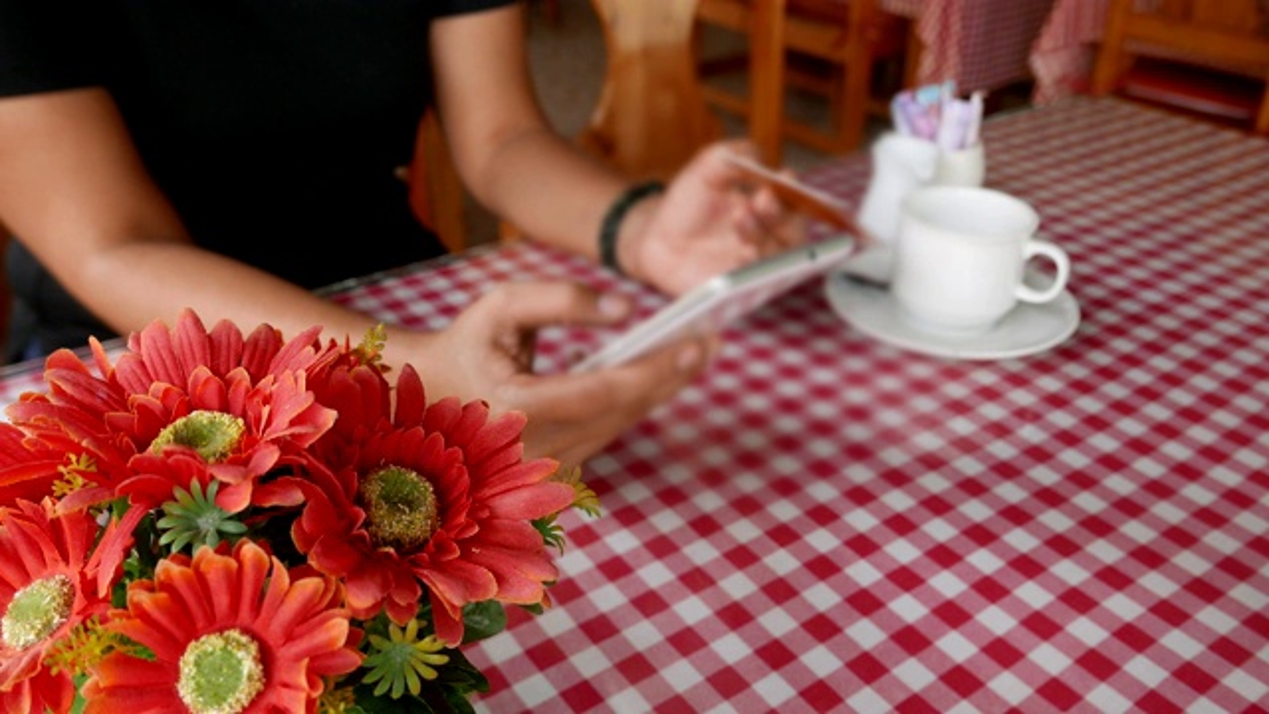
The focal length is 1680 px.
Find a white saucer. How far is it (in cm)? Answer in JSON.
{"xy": [984, 346], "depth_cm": 89.2}
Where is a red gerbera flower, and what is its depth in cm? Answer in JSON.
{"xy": [425, 502], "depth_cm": 54.3}
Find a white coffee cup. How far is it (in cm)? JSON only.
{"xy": [968, 258], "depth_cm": 87.4}
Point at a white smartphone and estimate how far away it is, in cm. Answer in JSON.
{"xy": [722, 300], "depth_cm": 81.8}
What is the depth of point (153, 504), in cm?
52.3
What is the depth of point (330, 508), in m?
0.526
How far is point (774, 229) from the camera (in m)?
1.012
